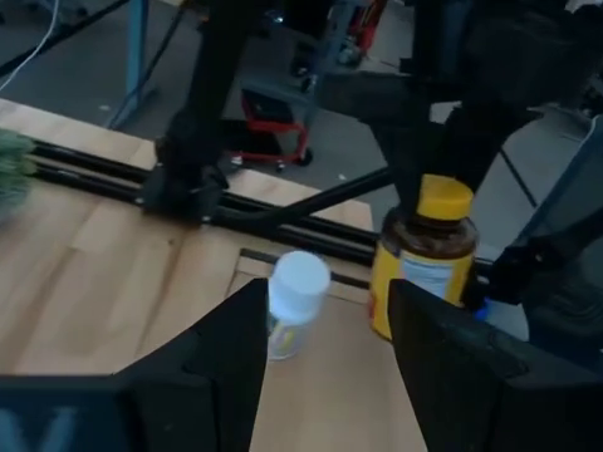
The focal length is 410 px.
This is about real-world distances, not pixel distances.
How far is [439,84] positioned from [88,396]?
0.262 meters

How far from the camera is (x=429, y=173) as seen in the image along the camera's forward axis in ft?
1.070

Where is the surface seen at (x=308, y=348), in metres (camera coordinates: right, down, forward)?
(0.006, 0.115, 0.382)

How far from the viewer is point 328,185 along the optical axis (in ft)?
8.026

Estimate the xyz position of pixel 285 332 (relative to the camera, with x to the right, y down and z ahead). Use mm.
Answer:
(-13, 87, 334)

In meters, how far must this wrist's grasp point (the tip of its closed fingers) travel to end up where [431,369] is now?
0.034

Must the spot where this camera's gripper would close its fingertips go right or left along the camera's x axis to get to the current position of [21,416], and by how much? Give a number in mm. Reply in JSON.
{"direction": "left", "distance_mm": 32}

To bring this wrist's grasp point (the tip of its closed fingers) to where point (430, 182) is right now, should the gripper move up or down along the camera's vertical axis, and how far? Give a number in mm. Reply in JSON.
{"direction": "up", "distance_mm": 52}

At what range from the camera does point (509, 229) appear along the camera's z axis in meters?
2.718

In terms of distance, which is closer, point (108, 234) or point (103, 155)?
point (108, 234)

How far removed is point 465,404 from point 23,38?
11.416 feet

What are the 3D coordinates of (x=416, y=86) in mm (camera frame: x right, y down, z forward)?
(71, -87, 253)

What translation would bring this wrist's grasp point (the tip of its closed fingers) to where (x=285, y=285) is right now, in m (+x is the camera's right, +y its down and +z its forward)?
(-0.021, 0.025, 0.200)

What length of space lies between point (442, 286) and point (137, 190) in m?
0.528

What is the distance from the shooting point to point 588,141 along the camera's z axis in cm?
87.8

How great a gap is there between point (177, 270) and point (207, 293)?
0.190 ft

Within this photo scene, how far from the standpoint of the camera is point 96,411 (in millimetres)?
34

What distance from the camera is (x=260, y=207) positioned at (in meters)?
0.726

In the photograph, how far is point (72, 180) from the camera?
0.644 m

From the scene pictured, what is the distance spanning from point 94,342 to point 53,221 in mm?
216

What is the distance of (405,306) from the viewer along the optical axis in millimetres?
93

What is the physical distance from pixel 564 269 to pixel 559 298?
1.336ft

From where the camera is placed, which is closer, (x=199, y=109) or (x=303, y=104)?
(x=199, y=109)

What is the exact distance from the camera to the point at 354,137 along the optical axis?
9.972 ft

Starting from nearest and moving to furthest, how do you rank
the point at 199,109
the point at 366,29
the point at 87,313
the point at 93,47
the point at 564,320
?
the point at 87,313 → the point at 199,109 → the point at 564,320 → the point at 93,47 → the point at 366,29

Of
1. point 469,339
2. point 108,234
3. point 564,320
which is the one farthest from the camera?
point 564,320

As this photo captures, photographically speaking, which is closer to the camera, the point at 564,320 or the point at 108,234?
the point at 108,234
